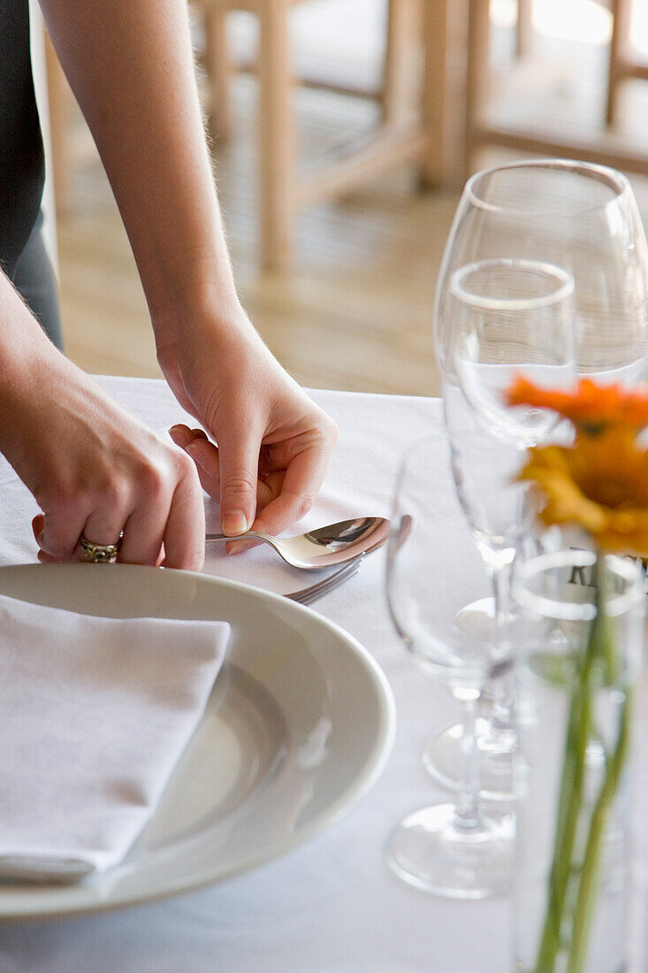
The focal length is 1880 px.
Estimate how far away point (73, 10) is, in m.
1.125
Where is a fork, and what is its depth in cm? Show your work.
Location: (327, 583)
Opposite edges: (292, 601), (364, 556)
Span in pixels = sqrt((364 - 292)**2 + (601 - 556)**2) = 85 px
True span ~ 4.3 cm
Distance = focal length * true span / span in pixels = 1880 * 4.3 / 85 = 95.1 cm
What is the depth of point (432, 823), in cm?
79.5
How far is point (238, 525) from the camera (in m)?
0.988
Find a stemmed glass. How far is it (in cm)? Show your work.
Location: (493, 449)
Opposite edges: (485, 792), (509, 259)
Span in pixels = sqrt((509 - 485)**2 + (792 - 259)**2) = 534 px
True span ~ 22.5 cm
Distance = focal length * true span / span in pixels = 1880 * 22.5 / 534 = 79.2 cm
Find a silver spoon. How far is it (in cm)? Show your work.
Location: (322, 542)
Opposite edges: (207, 540), (388, 534)
Span in pixels = sqrt((388 - 207)**2 + (540 - 534)**2) = 181 px
True span ~ 9.4 cm
Distance = focal length * true span / span in pixels = 1880 * 9.4 / 181 = 97.6 cm
